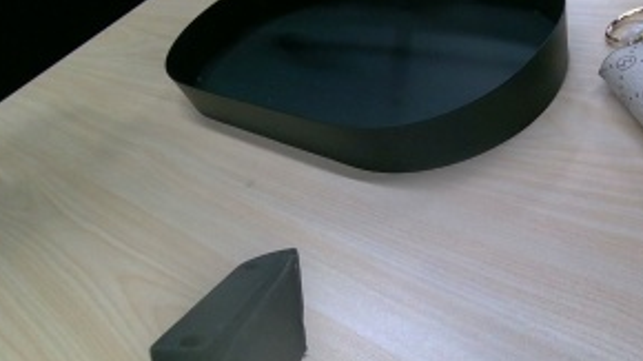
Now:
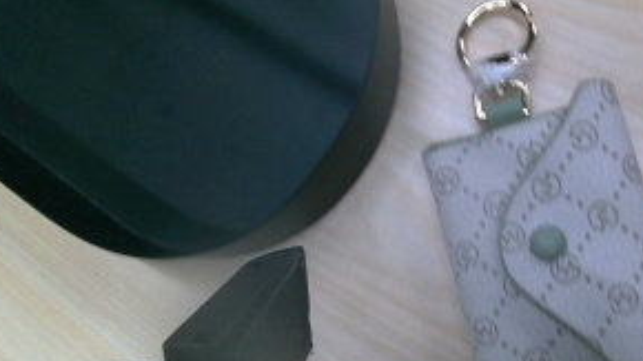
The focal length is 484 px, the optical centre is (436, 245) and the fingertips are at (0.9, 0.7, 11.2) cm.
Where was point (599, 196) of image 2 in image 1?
out of view
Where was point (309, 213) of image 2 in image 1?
[506, 128]
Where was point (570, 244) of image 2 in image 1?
out of view
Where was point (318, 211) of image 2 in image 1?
[514, 129]
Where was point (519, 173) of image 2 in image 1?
out of view
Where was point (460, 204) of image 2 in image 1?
[640, 68]
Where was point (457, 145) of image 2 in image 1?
[628, 47]
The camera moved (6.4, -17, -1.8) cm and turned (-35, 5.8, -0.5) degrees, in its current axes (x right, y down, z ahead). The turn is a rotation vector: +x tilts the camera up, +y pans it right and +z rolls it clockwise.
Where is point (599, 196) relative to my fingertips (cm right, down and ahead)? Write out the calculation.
Same point in image 1: out of view, so can't triangulate
Depth ≈ 13.9 cm
Right of the camera = (x - centre x) · depth / focal length = (599 - 436) · 13.9 / 484 = 4.7 cm
Down from the camera = (y - centre y) · depth / focal length = (196 - 245) · 13.9 / 484 = -1.4 cm
Offset = (right, down, depth) - fingertips = (4.7, -1.4, 13.9) - (0.9, 0.7, 11.2) = (3.8, -2.1, 2.7) cm
Between the fingers? no
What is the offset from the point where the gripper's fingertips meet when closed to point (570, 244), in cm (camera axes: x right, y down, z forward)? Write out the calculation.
Same point in image 1: out of view, so can't triangulate
Depth ≈ 13.9 cm
Right of the camera = (x - centre x) · depth / focal length = (570 - 436) · 13.9 / 484 = 3.8 cm
Down from the camera = (y - centre y) · depth / focal length = (244 - 245) · 13.9 / 484 = 0.0 cm
Offset = (right, down, depth) - fingertips = (3.8, 0.0, 13.9) - (0.9, 0.7, 11.2) = (2.9, -0.7, 2.7) cm
Between the fingers? no
